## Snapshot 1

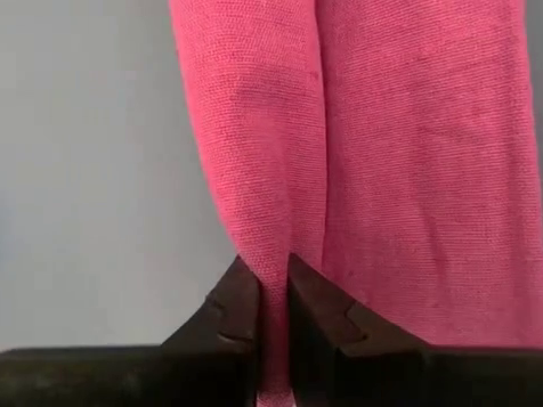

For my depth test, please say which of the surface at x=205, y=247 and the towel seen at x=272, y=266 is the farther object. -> the surface at x=205, y=247
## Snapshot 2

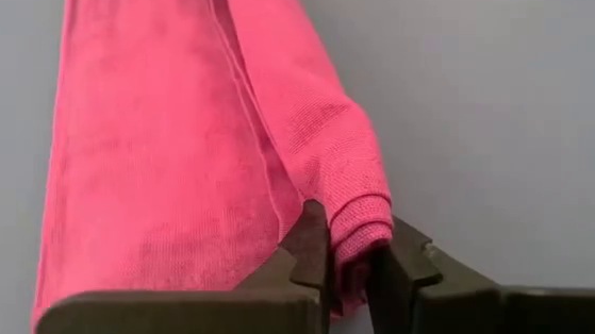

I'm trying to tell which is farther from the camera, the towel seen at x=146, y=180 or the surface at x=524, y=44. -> the surface at x=524, y=44
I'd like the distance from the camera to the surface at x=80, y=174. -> 13.8cm
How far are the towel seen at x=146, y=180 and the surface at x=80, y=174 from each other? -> 2.6cm
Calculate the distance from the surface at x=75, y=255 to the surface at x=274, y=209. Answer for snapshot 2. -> 7.3cm
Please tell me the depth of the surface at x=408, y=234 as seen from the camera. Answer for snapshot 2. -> 7.9cm
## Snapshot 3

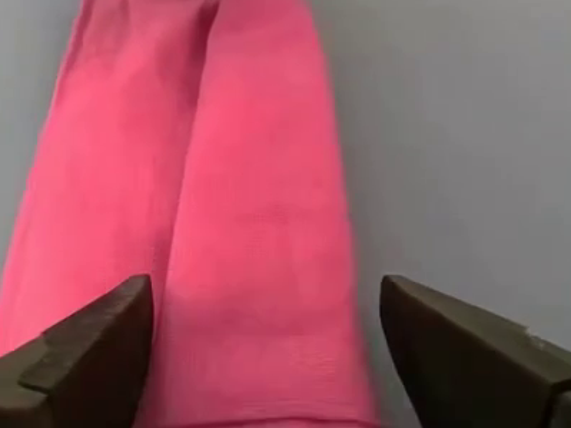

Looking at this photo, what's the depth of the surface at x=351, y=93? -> 18.0cm
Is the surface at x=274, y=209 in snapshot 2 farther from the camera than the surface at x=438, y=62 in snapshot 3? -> nope
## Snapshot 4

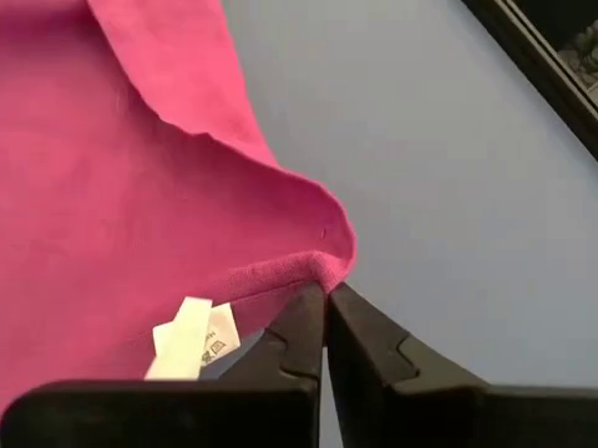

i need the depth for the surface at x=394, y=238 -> 23.9cm
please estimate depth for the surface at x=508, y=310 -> 25.3cm
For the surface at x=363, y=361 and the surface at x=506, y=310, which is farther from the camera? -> the surface at x=506, y=310
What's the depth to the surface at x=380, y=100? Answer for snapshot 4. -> 27.6cm
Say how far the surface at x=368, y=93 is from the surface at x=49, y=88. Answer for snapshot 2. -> 14.8cm
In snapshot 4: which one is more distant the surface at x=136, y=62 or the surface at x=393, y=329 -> the surface at x=136, y=62
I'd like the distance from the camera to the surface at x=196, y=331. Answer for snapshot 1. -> 6.2cm
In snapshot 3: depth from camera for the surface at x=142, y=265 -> 12.4cm
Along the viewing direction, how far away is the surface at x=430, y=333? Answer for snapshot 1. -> 11.4cm
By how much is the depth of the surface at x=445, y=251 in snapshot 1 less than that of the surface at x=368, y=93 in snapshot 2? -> 4.1cm
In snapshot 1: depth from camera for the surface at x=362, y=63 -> 11.0cm
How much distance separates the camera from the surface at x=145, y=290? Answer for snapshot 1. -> 17.1cm
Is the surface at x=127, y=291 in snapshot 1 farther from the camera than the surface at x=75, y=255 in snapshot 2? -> yep
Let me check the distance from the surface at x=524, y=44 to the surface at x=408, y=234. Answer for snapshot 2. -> 13.8cm
